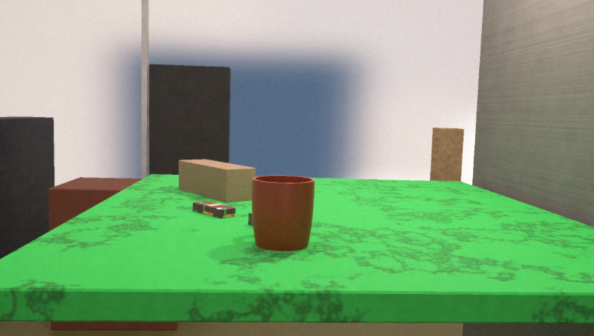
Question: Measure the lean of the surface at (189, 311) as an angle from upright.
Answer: about 0°

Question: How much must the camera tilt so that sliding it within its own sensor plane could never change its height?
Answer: about 84°

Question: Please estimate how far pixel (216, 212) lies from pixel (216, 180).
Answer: about 0.164 meters

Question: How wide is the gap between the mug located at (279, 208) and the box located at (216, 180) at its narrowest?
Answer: about 0.241 meters

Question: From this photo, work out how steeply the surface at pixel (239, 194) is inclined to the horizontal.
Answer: about 90°

